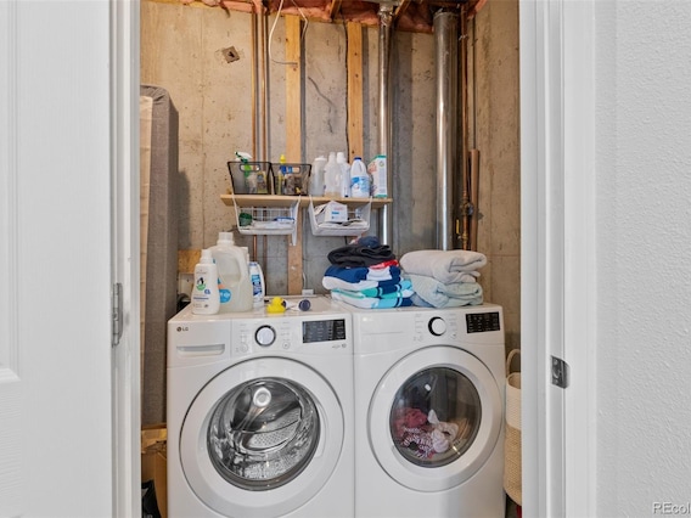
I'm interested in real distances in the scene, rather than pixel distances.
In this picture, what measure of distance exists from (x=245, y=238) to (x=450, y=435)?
1.37 metres

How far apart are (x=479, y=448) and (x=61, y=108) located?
165 cm

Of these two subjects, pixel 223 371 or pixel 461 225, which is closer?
pixel 223 371

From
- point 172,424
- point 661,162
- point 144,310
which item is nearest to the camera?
point 661,162

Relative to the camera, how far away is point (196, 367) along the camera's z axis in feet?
4.11

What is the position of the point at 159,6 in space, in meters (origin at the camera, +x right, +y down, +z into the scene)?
(-0.95, -1.30, 1.91)

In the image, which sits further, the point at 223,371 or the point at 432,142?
the point at 432,142

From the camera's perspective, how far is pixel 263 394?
4.51 feet

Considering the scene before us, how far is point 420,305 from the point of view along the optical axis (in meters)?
1.59

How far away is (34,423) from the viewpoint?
48 centimetres

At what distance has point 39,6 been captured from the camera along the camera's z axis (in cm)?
48

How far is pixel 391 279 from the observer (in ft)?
5.25

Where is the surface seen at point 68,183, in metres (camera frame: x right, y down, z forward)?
(-0.37, -0.10, 0.49)

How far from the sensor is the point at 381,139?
6.84 feet

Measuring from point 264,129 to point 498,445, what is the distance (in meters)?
1.86

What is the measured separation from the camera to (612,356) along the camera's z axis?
52cm

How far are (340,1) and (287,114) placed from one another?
25.1 inches

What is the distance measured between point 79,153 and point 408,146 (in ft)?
6.34

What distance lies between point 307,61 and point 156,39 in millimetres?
777

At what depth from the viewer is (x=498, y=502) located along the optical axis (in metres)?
1.52

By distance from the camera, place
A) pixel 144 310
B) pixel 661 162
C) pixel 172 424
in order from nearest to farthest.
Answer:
pixel 661 162 → pixel 172 424 → pixel 144 310

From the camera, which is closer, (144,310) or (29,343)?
(29,343)

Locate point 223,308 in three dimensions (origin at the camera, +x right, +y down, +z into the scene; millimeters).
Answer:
(-484, 194, 1477)
